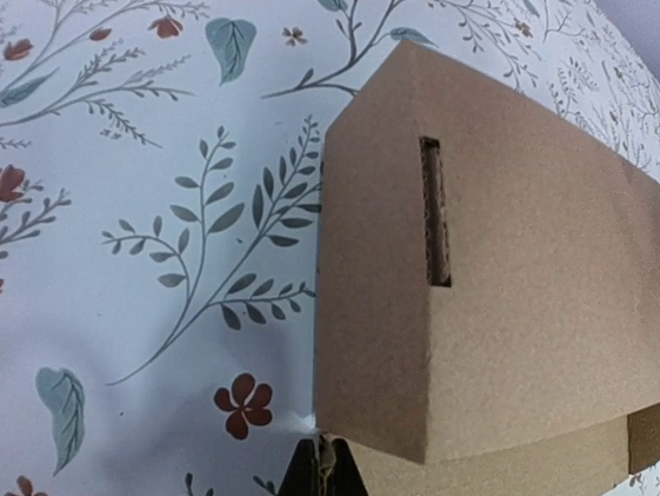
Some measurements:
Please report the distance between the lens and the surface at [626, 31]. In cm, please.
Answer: 37.0 centimetres
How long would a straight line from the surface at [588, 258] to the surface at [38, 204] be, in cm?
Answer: 15.2 centimetres
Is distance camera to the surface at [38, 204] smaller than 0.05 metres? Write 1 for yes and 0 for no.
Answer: 0
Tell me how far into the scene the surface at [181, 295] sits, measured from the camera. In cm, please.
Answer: 10.3 centimetres
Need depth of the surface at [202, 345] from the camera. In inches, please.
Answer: 4.0 inches
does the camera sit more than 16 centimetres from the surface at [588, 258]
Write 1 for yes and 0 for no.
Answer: 0
